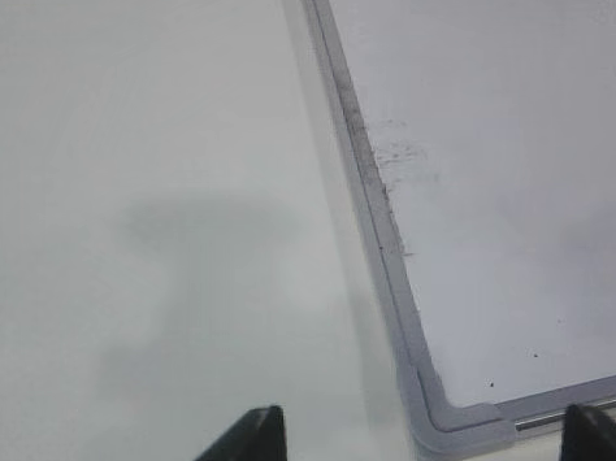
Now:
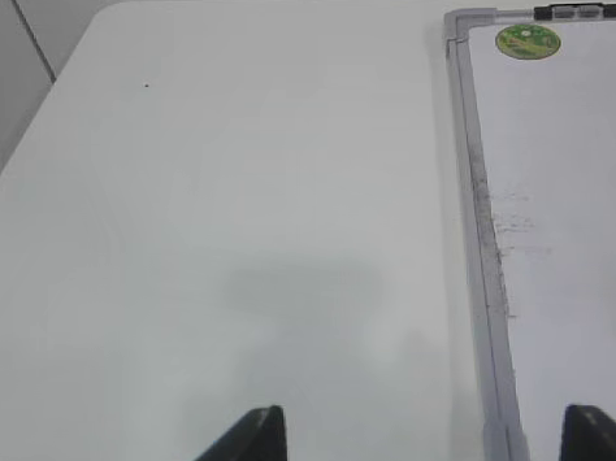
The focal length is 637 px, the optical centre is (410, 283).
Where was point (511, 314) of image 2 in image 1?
[407, 253]
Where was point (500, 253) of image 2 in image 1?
[386, 189]
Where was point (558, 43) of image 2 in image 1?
out of view
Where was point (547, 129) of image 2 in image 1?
[416, 42]
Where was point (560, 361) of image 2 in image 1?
[463, 292]
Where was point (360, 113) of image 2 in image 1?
[209, 52]
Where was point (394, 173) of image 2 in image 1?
[258, 116]
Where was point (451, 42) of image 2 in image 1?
out of view
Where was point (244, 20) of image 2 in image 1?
out of view
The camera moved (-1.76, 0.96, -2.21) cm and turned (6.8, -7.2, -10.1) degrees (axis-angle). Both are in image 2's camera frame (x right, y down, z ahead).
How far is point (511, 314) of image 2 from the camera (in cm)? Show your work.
In image 1: (407, 253)
Lens distortion: small
With the camera's turn undone = (407, 253) rotated by (-6.8, 7.2, 10.1) degrees = (486, 336)
Shift in x = 486 − 511 = -25 px
Pixels from centre = 486 − 410 = 76 px
Depth = (focal length × move right − pixels from centre × move ahead) ÷ shift = (637 × (-1.76) − 76 × (-2.21)) ÷ (-25) = (-1121.12 − (-167.96)) ÷ (-25) = -953.16 ÷ (-25) = 38.1 cm
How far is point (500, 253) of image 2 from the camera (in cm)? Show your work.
In image 1: (386, 189)
Lens distortion: small
With the camera's turn undone = (386, 189) rotated by (-6.8, 7.2, 10.1) degrees = (476, 269)
Shift in x = 476 − 500 = -24 px
Pixels from centre = 476 − 410 = 66 px
Depth = (focal length × move right − pixels from centre × move ahead) ÷ shift = (637 × (-1.76) − 66 × (-2.21)) ÷ (-24) = (-1121.12 − (-145.86)) ÷ (-24) = -975.26 ÷ (-24) = 40.6 cm
